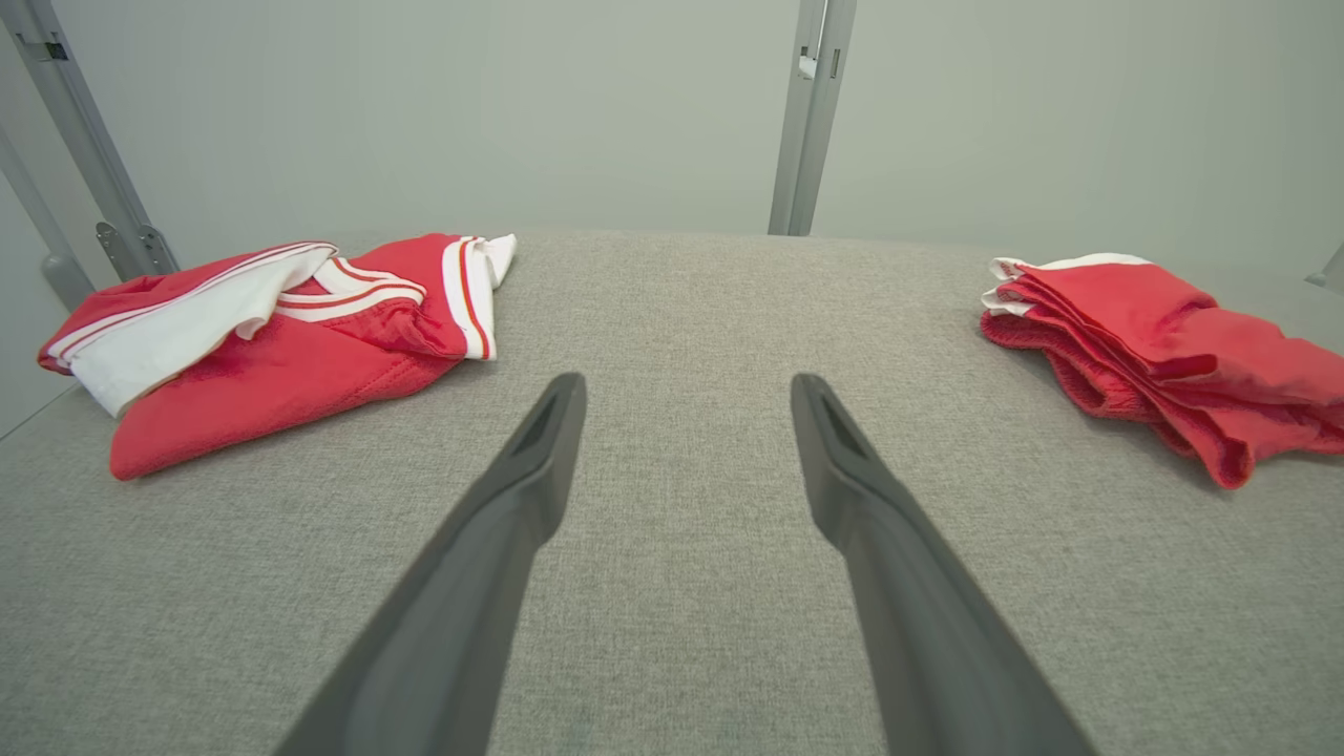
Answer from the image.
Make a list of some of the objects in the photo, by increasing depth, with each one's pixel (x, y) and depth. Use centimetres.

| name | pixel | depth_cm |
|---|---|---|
| red folded garment | [225, 353] | 25.6 |
| red folded garment | [1122, 336] | 25.8 |

